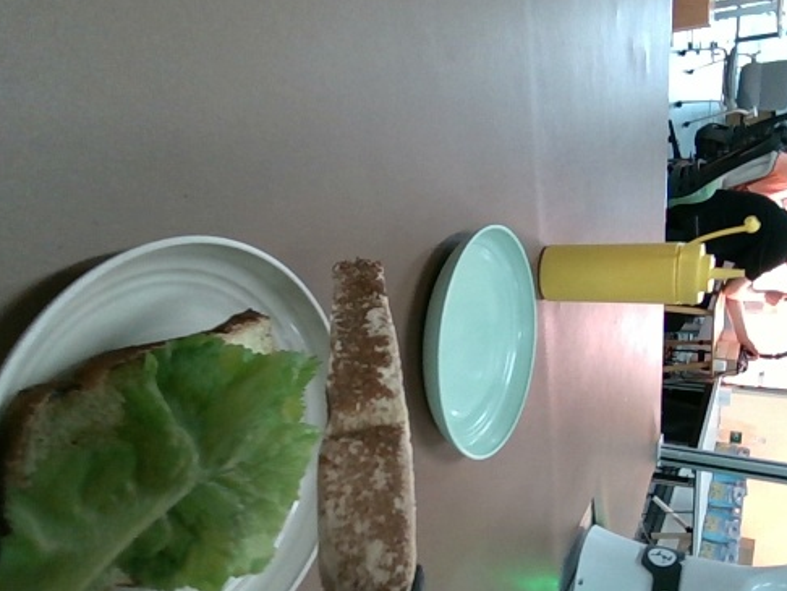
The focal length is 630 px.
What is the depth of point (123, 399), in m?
0.244
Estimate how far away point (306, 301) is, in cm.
33.8
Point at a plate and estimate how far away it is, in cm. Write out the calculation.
Pixel: (481, 321)
Edge pixels: (471, 457), (487, 227)
Size in pixels = √((487 − 471)² + (457 − 227)²) = 231 px
True size ≈ 20.0 cm
Depth = focal length × true size ÷ size in pixels = 630 × 20.0 ÷ 231 = 54.5 cm
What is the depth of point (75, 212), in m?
0.250
